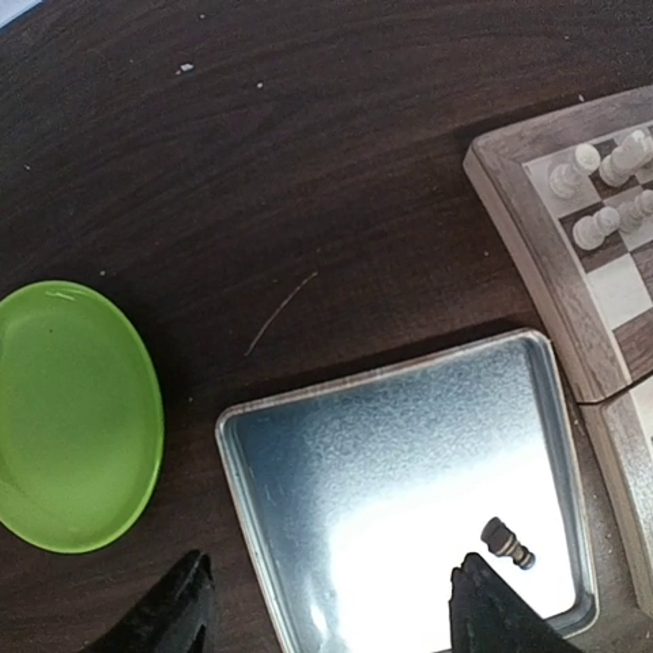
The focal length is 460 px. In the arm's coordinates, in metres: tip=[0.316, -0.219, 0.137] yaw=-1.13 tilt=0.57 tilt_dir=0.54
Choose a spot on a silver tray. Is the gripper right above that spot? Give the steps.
Silver tray: at (367, 479)
Going straight down, the gripper lands at: (348, 484)
Offset right in the image ≈ 0.009 m
Offset up in the image ≈ 0.003 m
Image right, in the arm's axes = (cos(yaw), sin(yaw)) = (cos(-1.13), sin(-1.13)) = (0.427, -0.904)
Image up, in the arm's axes = (-sin(yaw), cos(yaw)) = (0.904, 0.427)
Move = offset right × image right + offset up × image up = 0.009 × (0.427, -0.904) + 0.003 × (0.904, 0.427) = (0.007, -0.007) m
Target = tip + move = (0.316, -0.219) + (0.007, -0.007) = (0.323, -0.226) m
Length of the move = √(0.007² + (-0.007)²) = 0.010 m
Lined up (within 0.02 m)? 0.010 < 0.02, so yes
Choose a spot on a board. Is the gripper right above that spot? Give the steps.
Board: at (634, 309)
Going straight down, the gripper lands at: (348, 484)
Offset right in the image ≈ 0.143 m
Offset up in the image ≈ 0.083 m
Image right, in the arm's axes = (cos(yaw), sin(yaw)) = (cos(-1.13), sin(-1.13)) = (0.427, -0.904)
Image up, in the arm's axes = (-sin(yaw), cos(yaw)) = (0.904, 0.427)
Move = offset right × image right + offset up × image up = 0.143 × (0.427, -0.904) + 0.083 × (0.904, 0.427) = (0.136, -0.094) m
Target = tip + move = (0.316, -0.219) + (0.136, -0.094) = (0.452, -0.313) m
Length of the move = √(0.136² + (-0.094)²) = 0.165 m
Lined up (within 0.02 m)? 0.165 ≥ 0.02, so no
